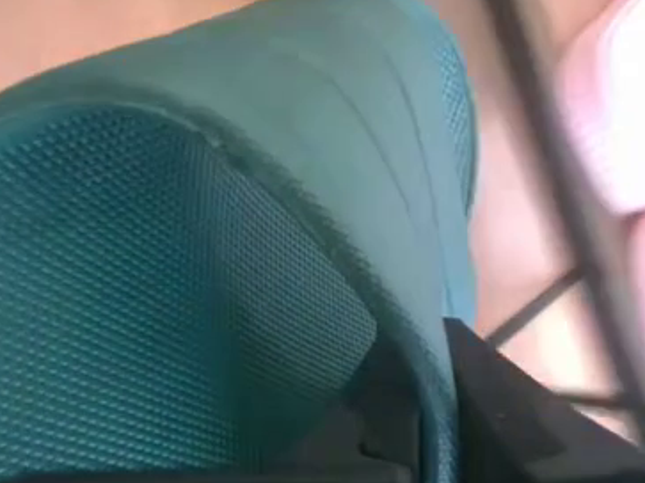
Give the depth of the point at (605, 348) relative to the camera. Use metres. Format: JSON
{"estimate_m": 0.486}
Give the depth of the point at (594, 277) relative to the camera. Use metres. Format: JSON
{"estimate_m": 0.493}
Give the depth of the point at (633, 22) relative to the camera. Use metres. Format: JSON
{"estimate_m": 0.433}
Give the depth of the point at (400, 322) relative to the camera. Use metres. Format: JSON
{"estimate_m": 0.075}
